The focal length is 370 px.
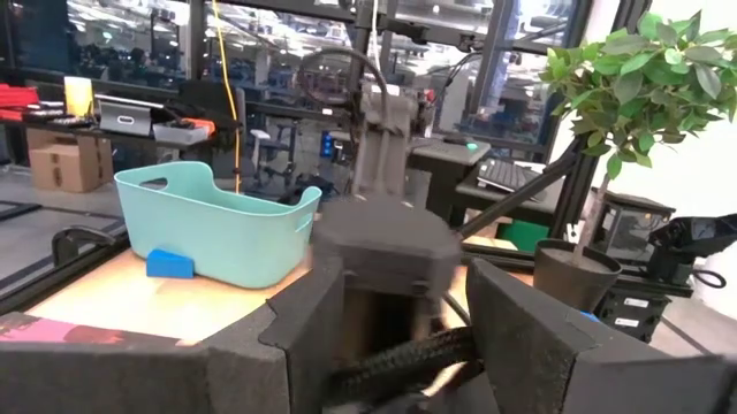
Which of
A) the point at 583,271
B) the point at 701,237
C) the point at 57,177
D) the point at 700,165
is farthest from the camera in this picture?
the point at 57,177

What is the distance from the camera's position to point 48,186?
2900 mm

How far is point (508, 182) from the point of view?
1052 millimetres

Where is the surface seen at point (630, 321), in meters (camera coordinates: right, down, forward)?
(0.498, 0.213, 0.710)

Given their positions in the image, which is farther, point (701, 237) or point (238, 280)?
point (701, 237)

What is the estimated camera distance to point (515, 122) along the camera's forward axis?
3397 mm

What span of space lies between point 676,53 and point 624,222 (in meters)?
2.956

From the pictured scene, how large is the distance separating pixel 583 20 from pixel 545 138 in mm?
993

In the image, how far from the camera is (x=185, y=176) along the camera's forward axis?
632 mm

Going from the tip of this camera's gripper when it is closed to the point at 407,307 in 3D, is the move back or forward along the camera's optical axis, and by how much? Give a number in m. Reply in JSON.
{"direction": "forward", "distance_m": 0.057}

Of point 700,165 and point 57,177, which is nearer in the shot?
point 700,165

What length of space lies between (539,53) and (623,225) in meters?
1.617

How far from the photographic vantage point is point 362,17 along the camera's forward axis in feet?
3.429

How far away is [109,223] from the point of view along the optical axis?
2521mm

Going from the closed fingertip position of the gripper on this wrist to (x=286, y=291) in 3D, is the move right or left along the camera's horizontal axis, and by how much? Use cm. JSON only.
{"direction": "left", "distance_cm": 2.9}

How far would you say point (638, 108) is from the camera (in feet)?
1.462

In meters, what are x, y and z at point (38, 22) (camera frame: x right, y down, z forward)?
(-2.766, -1.568, 3.068)

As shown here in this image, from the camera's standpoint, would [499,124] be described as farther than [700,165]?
Yes

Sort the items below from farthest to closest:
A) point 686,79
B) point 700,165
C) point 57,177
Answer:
point 57,177 > point 700,165 > point 686,79

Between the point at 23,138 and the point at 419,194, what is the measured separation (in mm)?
3844

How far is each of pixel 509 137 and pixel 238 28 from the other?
8.473 ft

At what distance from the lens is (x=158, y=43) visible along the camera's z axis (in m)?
3.140

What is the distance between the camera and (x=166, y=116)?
1.806 m

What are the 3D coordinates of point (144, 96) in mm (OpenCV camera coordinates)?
(-1943, -984, 3155)

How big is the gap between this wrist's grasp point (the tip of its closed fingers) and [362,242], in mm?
56

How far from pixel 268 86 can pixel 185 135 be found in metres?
1.703

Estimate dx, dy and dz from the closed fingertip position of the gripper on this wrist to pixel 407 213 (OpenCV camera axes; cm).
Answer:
(0.9, -1.8, 9.4)
